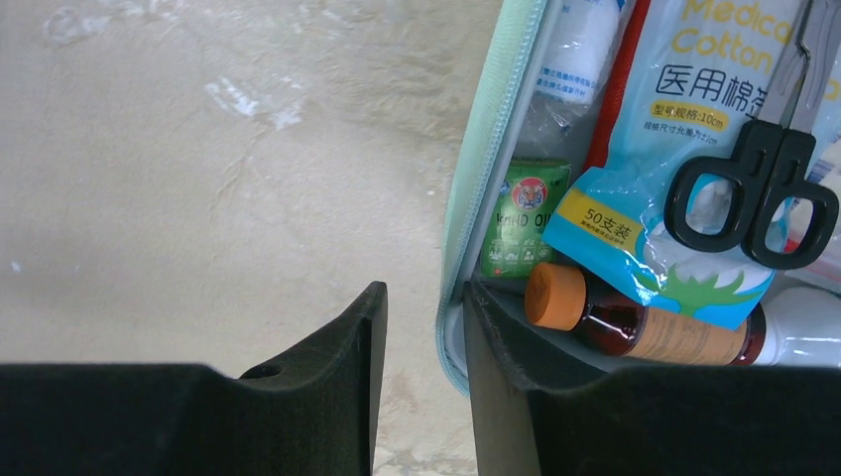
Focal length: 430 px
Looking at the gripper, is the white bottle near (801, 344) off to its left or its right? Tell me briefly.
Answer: My answer: right.
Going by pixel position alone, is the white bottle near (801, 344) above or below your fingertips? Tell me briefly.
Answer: The white bottle near (801, 344) appears below the fingertips in the 2D image.
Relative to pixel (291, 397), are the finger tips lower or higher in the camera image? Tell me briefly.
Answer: The finger tips are higher in the camera image.
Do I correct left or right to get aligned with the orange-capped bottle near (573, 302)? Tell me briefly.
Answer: Right, judging by the image.
